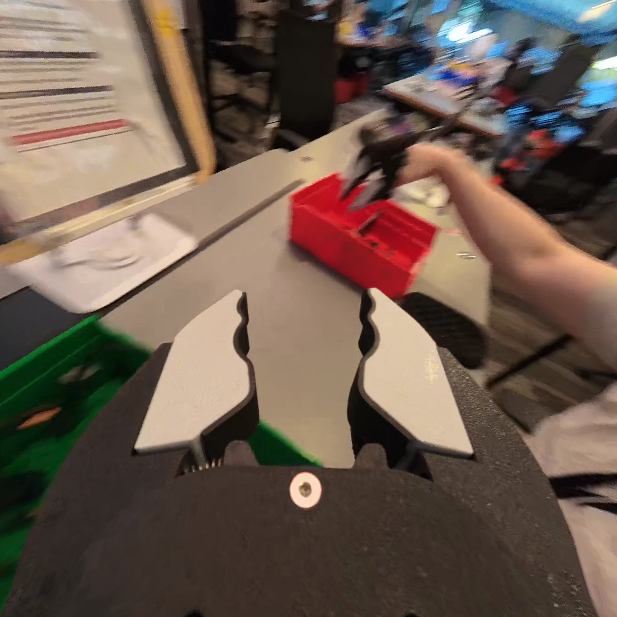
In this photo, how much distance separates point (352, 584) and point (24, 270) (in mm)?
559

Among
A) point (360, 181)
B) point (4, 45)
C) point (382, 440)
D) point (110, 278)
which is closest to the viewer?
point (382, 440)

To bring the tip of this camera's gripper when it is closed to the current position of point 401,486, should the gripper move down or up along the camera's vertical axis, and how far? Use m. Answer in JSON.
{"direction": "down", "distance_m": 0.043}

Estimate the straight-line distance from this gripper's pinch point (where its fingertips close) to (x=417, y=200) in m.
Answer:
1.01

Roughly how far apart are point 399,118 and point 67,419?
1.912 ft

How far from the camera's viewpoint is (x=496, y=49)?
13.146ft

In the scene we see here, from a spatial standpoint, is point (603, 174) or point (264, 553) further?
point (603, 174)

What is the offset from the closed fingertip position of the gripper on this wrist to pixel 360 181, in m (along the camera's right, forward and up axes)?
(0.103, 0.363, 0.241)

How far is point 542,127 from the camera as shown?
296.6cm

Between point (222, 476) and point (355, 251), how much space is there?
48.4 centimetres

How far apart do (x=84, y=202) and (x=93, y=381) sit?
0.680 ft

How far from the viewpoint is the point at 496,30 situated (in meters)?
4.23

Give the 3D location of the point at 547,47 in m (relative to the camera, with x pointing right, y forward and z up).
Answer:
(3.724, 4.035, 4.074)

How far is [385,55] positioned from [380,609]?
21.862ft

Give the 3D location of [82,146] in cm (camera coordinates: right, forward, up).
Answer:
(-24.6, 28.2, 17.7)

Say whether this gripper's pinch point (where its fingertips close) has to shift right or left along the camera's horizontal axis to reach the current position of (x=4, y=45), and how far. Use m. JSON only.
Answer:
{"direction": "left", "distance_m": 0.257}

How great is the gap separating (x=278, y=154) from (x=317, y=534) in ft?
3.23

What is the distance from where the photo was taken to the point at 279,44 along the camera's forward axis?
1.13 metres

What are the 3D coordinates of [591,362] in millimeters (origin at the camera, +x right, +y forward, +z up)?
(1868, 1709, -353)

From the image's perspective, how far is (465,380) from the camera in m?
0.08

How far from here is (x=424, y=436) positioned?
6.3cm

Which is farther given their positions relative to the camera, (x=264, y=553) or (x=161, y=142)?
(x=161, y=142)

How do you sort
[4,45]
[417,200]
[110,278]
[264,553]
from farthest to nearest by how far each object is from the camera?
[417,200] → [110,278] → [4,45] → [264,553]

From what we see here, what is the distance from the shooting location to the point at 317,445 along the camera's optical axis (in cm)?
34.3

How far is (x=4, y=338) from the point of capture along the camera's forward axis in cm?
32.8

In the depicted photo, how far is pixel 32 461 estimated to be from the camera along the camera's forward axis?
26.5cm

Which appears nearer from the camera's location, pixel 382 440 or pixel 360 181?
pixel 382 440
